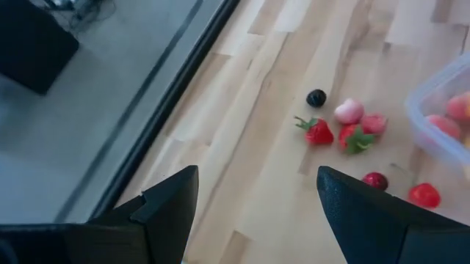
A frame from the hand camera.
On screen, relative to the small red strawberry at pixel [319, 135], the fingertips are lower.
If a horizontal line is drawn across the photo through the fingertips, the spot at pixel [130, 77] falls above it.
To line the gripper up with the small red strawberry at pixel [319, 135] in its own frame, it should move 9 cm right and 4 cm down.
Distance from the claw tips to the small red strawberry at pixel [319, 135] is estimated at 20 cm.
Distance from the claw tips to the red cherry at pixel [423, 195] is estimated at 21 cm.
